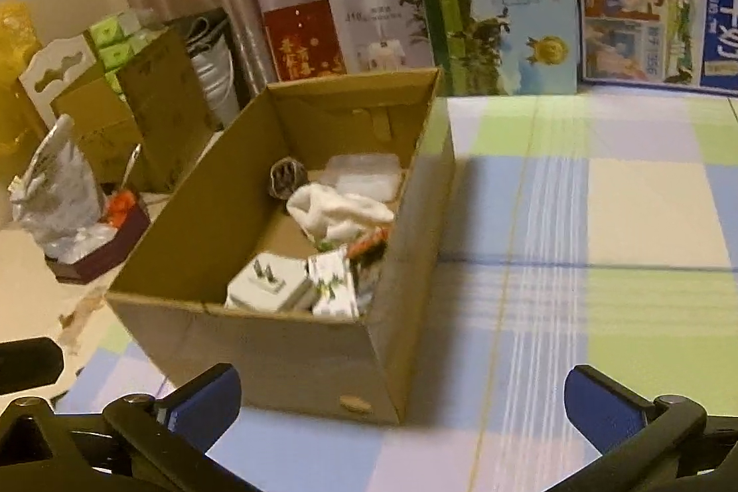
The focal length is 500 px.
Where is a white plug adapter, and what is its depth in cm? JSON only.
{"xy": [267, 289], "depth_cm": 39.9}
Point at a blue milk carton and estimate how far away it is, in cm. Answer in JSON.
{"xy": [669, 16], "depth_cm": 56.6}
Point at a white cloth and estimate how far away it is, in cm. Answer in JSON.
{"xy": [337, 208], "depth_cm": 48.3}
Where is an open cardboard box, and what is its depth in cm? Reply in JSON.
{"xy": [265, 354], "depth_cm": 31.5}
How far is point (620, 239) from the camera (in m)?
0.456
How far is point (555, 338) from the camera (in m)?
0.392
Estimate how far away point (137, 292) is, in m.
0.358
